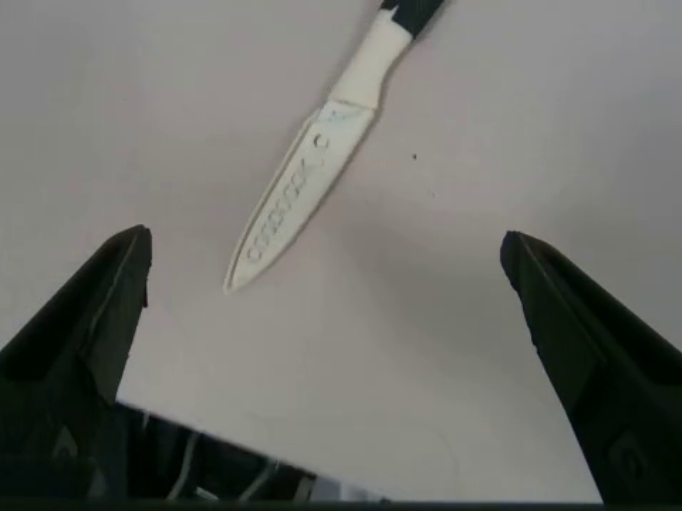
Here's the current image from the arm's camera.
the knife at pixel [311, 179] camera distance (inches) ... 10
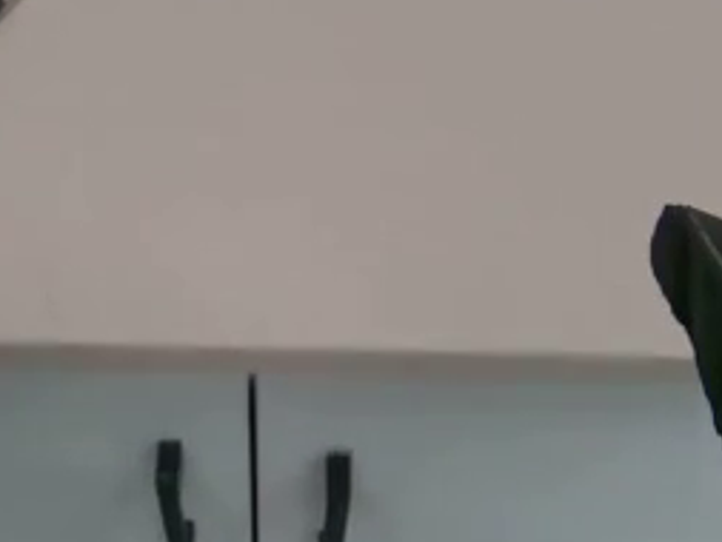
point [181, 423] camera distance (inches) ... 17
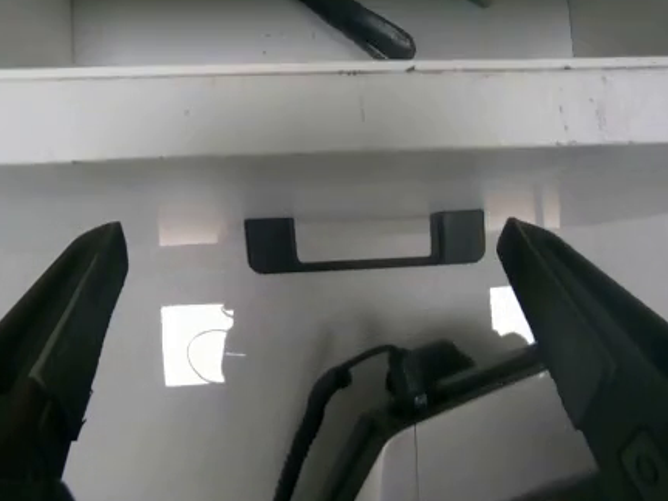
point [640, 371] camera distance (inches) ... 3
